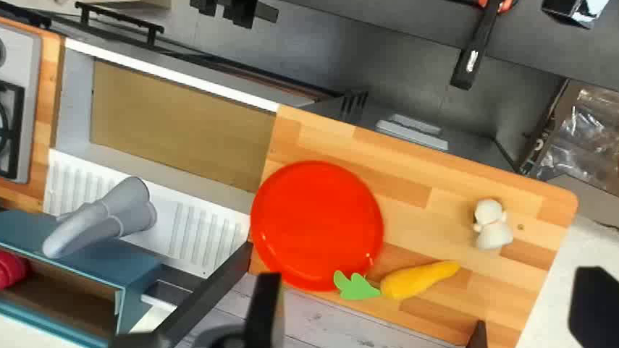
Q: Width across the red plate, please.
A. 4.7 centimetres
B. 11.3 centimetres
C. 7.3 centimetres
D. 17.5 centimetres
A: D
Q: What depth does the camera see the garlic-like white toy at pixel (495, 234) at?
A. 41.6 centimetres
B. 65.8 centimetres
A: B
